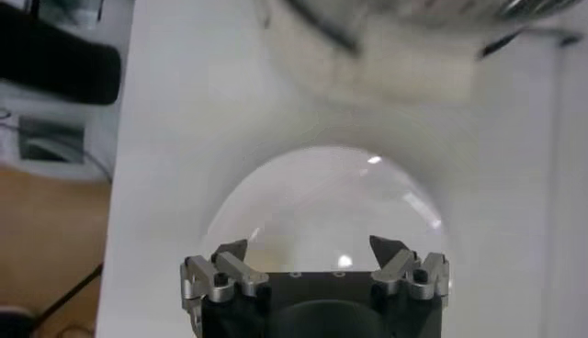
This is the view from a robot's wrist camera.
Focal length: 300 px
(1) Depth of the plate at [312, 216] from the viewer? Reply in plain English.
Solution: 38.4 cm.
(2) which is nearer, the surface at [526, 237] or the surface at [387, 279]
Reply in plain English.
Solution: the surface at [387, 279]
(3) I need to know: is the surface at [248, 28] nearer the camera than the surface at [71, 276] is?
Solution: yep
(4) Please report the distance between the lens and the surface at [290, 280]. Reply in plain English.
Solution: Depth: 15.9 cm.
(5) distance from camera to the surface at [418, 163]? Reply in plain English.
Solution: I'd estimate 40.7 cm.
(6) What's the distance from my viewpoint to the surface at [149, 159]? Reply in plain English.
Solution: Around 37.0 cm.
